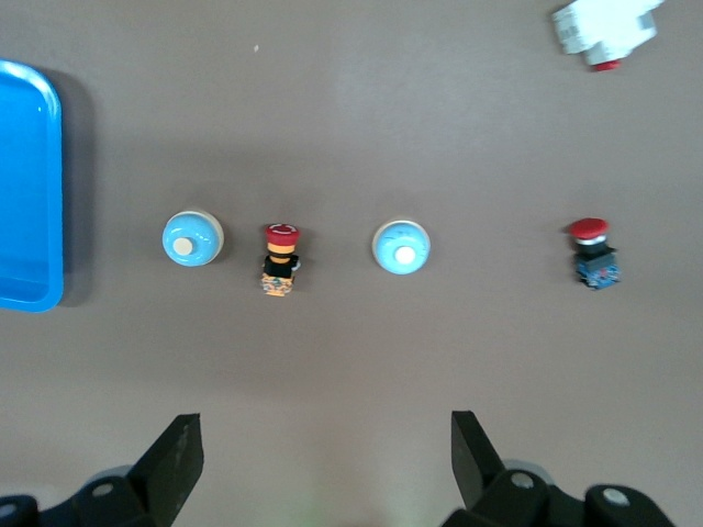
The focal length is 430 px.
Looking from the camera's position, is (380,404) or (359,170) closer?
(359,170)

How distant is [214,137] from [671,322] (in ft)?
1.96

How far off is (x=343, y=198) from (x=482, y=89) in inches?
7.35

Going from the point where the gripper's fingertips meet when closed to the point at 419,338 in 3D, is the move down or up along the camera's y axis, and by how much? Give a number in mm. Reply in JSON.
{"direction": "down", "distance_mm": 33}

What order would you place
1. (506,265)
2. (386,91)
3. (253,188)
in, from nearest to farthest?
(386,91), (253,188), (506,265)

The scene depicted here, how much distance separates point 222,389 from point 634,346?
0.54 meters

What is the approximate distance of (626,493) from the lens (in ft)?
0.31

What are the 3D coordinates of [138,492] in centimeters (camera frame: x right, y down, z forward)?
(-5.6, 6.0, 11.0)

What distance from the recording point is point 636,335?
541 mm

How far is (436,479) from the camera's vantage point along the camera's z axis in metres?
0.61

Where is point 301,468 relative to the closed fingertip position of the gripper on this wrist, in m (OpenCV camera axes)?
(-0.063, 0.228, 0.435)

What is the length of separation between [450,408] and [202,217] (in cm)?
40.0

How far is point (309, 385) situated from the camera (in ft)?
1.82

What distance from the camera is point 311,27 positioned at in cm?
42.2

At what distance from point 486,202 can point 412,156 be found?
10.0cm

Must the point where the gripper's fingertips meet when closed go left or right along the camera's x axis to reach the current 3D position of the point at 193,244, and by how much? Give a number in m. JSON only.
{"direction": "left", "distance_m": 0.160}

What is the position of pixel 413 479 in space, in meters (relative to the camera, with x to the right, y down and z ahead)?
(0.086, 0.309, 0.609)

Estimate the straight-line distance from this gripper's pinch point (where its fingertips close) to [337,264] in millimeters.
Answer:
345

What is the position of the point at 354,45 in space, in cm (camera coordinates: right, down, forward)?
(0.0, -22.3, 42.8)

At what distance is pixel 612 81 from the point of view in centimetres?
44.4

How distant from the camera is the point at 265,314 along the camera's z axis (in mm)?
521

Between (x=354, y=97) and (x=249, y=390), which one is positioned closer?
(x=354, y=97)

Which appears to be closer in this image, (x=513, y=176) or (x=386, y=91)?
(x=386, y=91)

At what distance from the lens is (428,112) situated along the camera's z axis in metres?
0.45

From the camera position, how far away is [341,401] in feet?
1.85

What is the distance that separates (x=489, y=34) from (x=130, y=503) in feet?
1.57

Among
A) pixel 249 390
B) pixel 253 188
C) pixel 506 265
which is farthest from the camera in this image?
pixel 249 390
